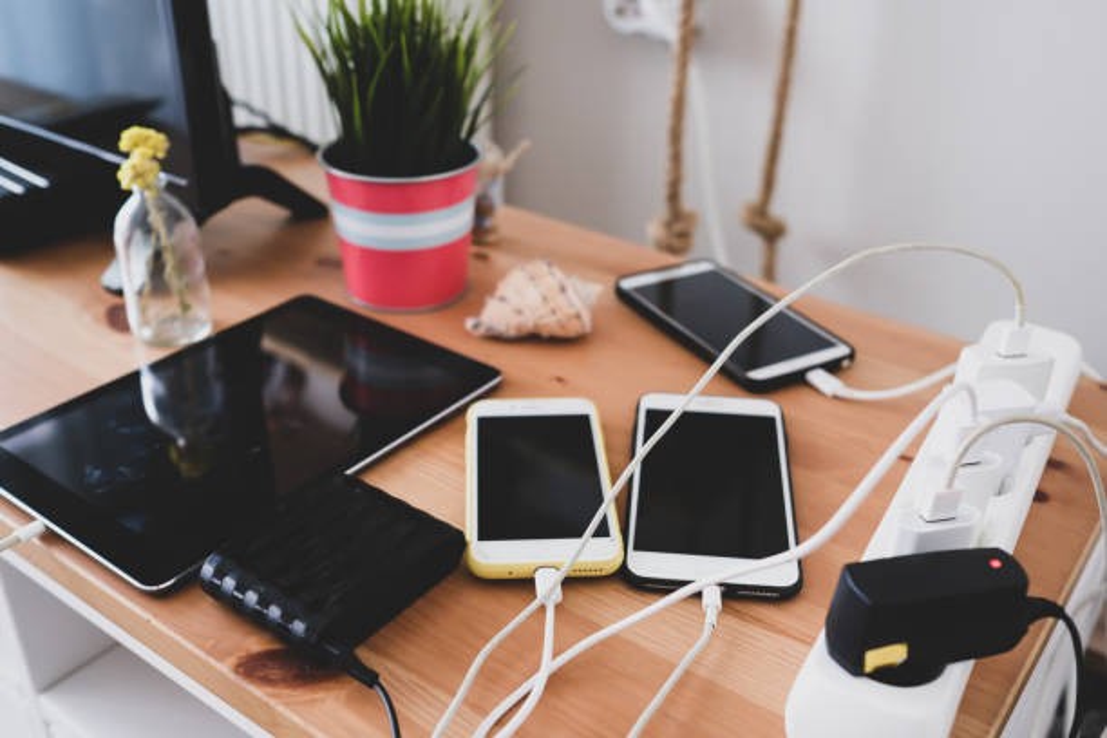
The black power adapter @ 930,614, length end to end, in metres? 0.086 metres
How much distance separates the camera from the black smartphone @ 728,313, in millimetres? 883 millimetres
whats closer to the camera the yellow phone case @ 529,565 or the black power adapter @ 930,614 the black power adapter
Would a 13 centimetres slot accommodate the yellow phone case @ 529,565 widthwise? yes
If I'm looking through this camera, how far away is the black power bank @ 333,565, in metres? 0.655 metres
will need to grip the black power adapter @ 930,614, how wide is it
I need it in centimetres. 4.5 centimetres
